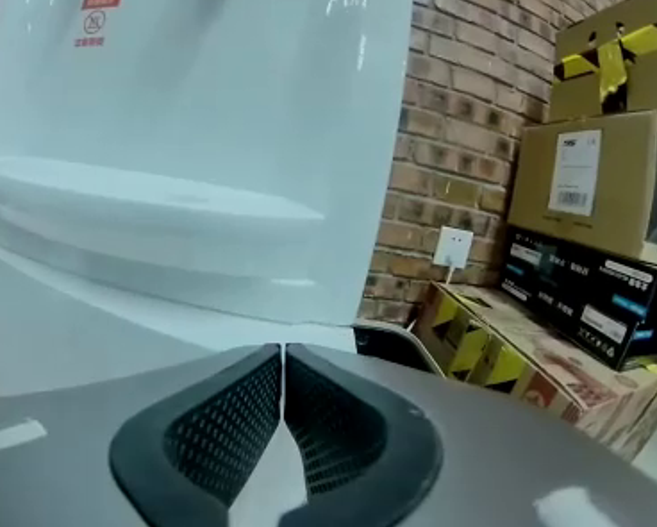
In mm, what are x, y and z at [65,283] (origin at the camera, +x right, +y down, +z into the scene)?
(-147, 18, 111)

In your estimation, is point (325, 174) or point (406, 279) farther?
point (406, 279)

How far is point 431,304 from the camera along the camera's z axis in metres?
0.587

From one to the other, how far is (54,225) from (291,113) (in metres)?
0.143

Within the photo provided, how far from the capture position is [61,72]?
0.319 ft

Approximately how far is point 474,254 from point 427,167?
0.240 meters

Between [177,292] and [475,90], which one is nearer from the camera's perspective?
[177,292]

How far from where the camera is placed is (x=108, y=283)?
0.118 meters

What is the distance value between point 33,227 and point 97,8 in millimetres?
155

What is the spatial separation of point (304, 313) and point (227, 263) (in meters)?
0.048

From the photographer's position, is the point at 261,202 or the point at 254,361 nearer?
the point at 254,361

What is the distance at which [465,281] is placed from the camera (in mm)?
641

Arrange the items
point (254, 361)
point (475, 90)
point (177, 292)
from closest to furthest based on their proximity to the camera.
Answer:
1. point (254, 361)
2. point (177, 292)
3. point (475, 90)

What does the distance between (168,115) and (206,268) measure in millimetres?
95

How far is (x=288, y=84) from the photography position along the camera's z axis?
12.5cm

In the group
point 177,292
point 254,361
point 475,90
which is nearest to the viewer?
point 254,361

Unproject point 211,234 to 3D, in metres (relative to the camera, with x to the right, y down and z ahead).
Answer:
(-0.052, -0.012, 0.111)

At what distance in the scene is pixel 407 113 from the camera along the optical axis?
0.500 meters

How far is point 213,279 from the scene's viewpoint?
0.405 feet

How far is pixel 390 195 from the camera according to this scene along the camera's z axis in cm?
55.0

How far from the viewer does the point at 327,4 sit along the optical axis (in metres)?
0.108

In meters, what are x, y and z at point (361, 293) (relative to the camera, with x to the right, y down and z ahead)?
(0.018, 0.016, 0.145)

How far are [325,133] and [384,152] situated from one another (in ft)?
0.104
